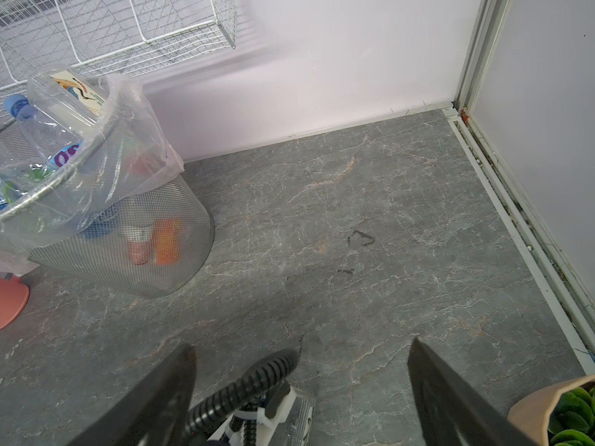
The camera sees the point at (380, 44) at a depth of 20 in.
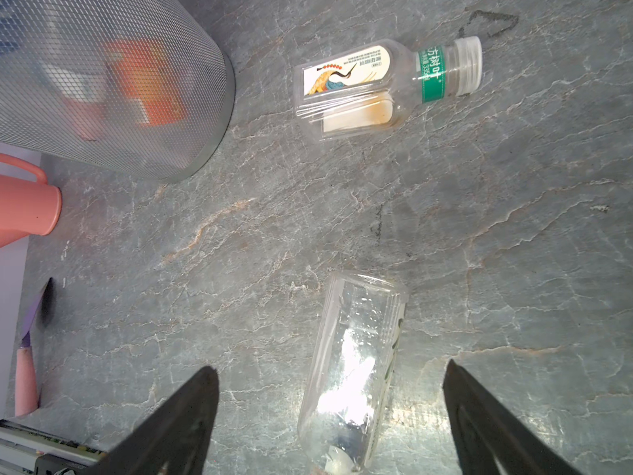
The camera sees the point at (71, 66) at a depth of 9 in.
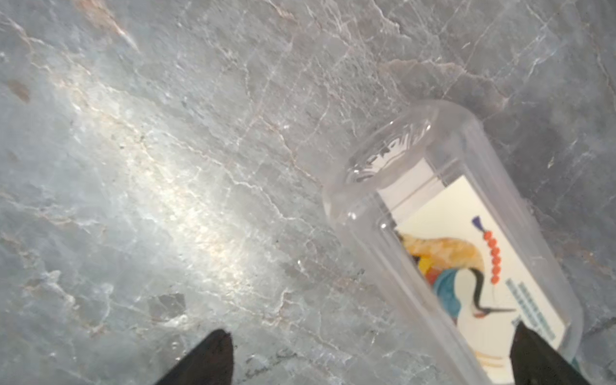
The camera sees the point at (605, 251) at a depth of 6 in.
